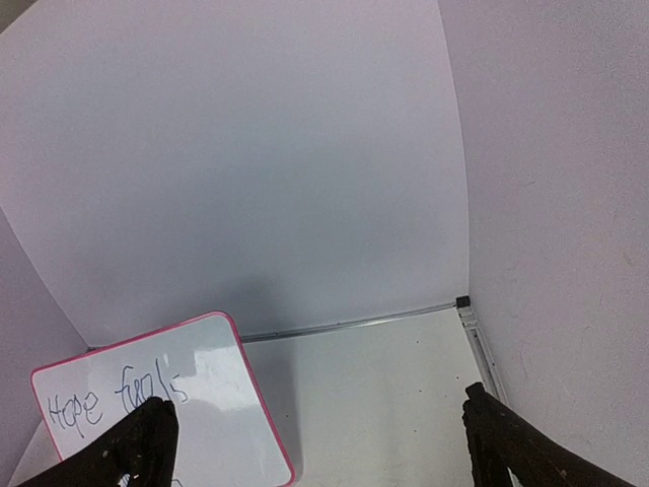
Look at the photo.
Input: my fingertips and the whiteboard at 193,362, less than 20cm apart?
1) No
2) Yes
Output: 1)
